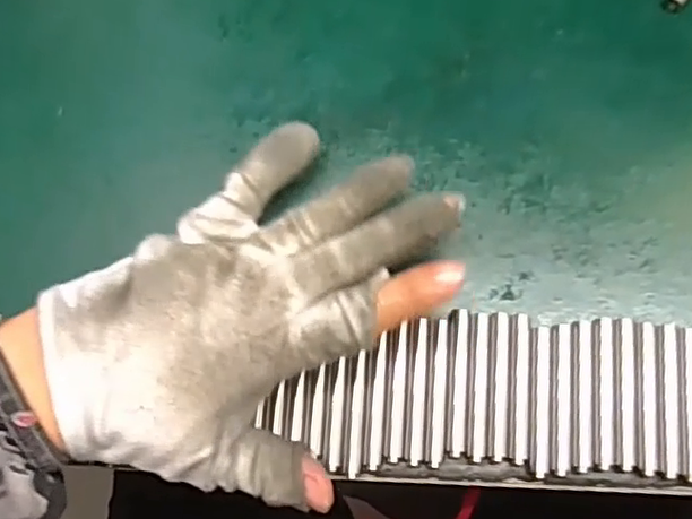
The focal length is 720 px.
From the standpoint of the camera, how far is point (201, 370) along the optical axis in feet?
0.785

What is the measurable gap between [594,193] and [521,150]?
3.5 centimetres

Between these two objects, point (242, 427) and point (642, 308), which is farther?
point (642, 308)

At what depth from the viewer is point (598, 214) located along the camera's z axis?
12.14 inches

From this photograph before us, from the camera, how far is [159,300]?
25.1 centimetres

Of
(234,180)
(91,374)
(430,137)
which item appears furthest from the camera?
(430,137)

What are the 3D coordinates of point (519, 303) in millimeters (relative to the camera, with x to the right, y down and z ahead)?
(69, 19, 298)

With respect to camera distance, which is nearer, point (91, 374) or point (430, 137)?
point (91, 374)

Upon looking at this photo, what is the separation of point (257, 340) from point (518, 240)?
12.2 cm

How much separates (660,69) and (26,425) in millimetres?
289

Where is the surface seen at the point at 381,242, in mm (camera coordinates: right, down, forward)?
(12, -5, 265)

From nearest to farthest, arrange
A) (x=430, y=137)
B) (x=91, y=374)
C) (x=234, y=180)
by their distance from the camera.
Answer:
(x=91, y=374), (x=234, y=180), (x=430, y=137)

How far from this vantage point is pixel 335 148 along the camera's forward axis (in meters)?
0.321

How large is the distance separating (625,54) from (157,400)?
243 mm

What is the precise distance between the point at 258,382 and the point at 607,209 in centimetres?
16.3

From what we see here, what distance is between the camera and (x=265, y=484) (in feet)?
0.771

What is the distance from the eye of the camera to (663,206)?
30.9 cm

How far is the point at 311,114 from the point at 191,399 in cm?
14.5

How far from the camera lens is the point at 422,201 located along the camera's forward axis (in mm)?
269

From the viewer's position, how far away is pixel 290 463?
236mm

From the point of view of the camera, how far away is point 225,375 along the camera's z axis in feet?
0.789

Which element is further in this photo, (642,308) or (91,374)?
(642,308)

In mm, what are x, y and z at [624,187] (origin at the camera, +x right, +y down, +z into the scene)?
(114, -28, 312)
